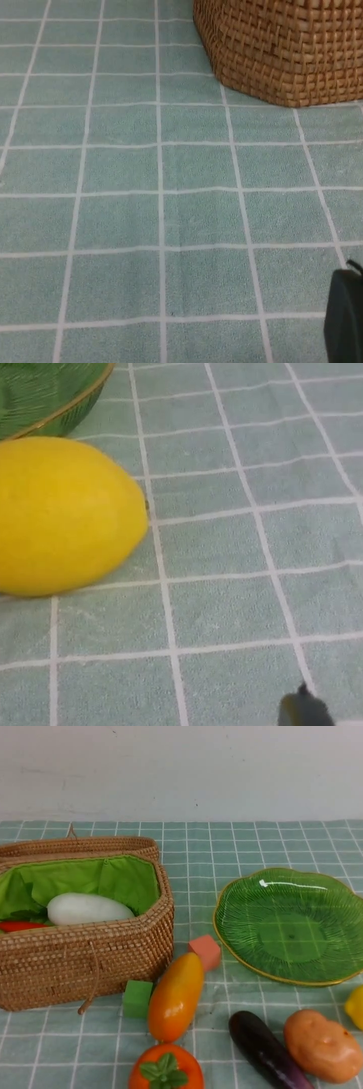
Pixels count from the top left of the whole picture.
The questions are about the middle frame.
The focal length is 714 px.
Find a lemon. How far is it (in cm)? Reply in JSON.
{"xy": [40, 513], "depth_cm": 27.6}
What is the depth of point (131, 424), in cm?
41.4
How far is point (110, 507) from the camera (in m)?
0.285
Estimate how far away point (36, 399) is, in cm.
43.9
